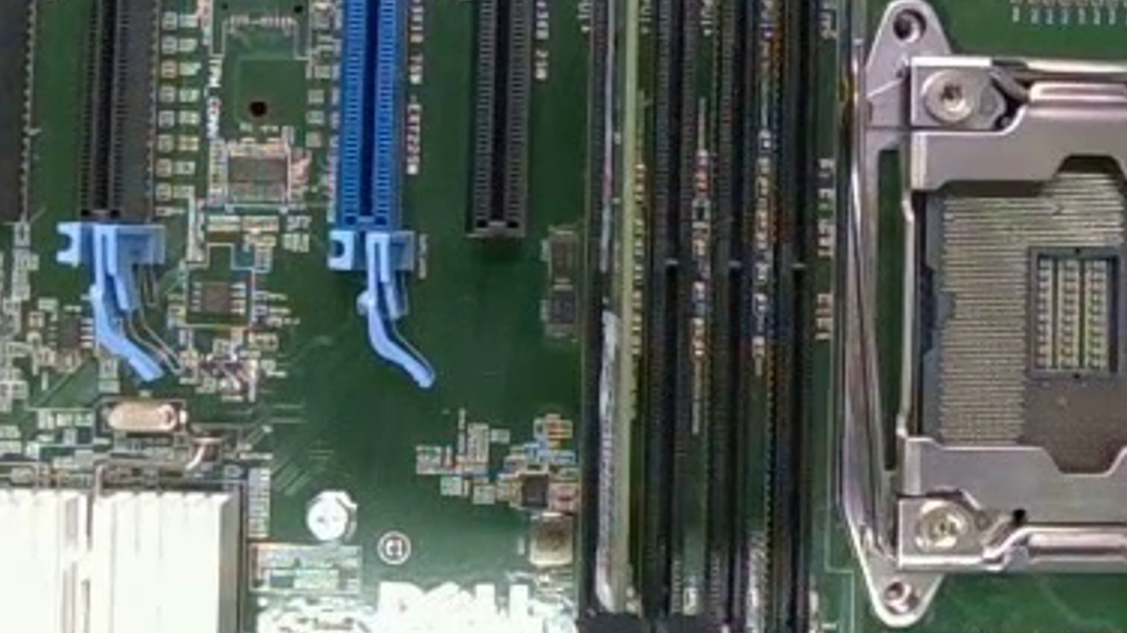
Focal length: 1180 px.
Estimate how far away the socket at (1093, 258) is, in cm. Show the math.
True span ≈ 8.3 cm
Opposite edges: (1086, 570), (1098, 63)
Span in pixels = sqrt((1098 - 1086)^2 + (570 - 63)^2) = 507 px
Depth = focal length * true span / span in pixels = 1180 * 8.3 / 507 = 19.3 cm
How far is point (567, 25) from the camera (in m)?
0.195
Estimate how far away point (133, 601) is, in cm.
18.0
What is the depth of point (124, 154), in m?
0.188
